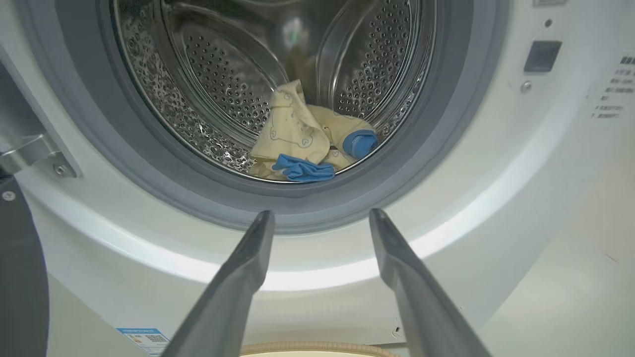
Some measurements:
(1) Which of the two, the point at x=453, y=154 or the point at x=490, y=288, is further from the camera?
Solution: The point at x=490, y=288
(2) Now find how far the point at x=453, y=154 is from the point at x=490, y=288.
Solution: 18.0 centimeters
(3) The point at x=341, y=113 — depth?
Solution: 45.2 centimeters
(4) Is it the case that the point at x=61, y=173 is closer to the camera than the point at x=301, y=287? Reply YES or NO.
Solution: YES
(5) Estimate the distance from the camera to the point at x=331, y=262.
Solution: 26.6 centimeters
(6) Give me the depth of the point at x=55, y=182.
Solution: 18.7 centimeters
(7) how far between the point at x=61, y=173 and the point at x=55, y=182
Solution: 1.0 centimeters
